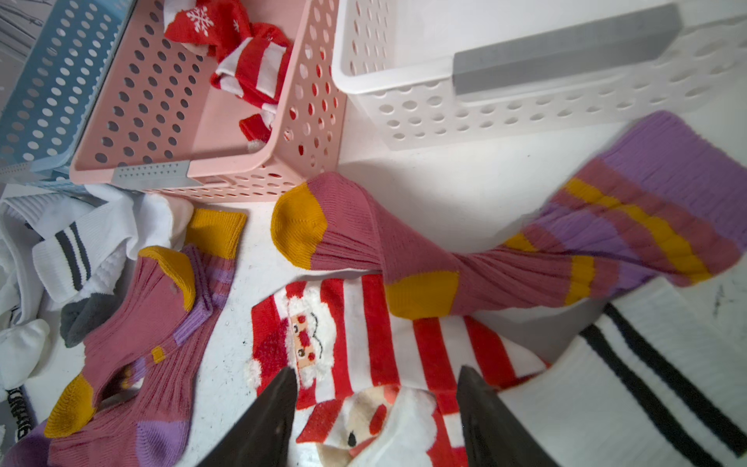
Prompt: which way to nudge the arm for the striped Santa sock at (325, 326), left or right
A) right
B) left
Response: B

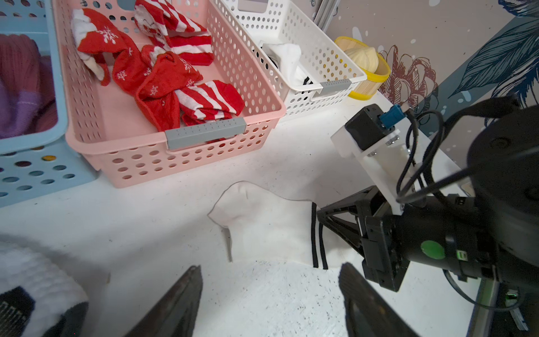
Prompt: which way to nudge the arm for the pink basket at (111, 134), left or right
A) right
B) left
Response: B

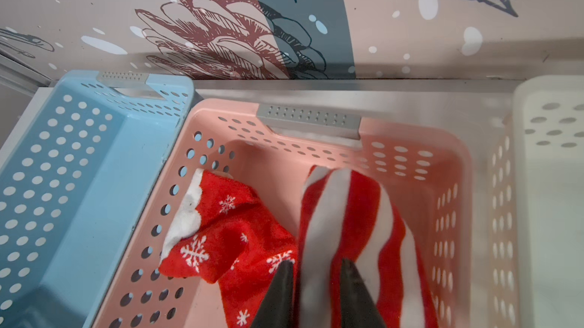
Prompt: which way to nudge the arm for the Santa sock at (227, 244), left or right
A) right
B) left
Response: B

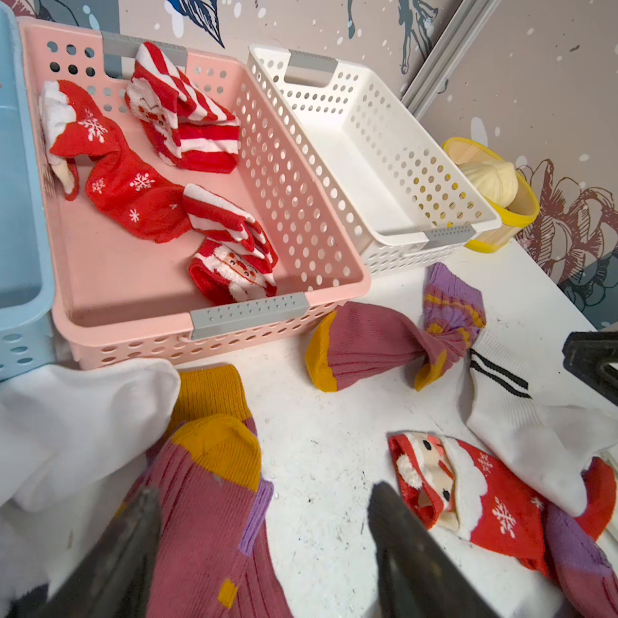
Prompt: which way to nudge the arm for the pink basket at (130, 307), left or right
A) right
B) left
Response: B

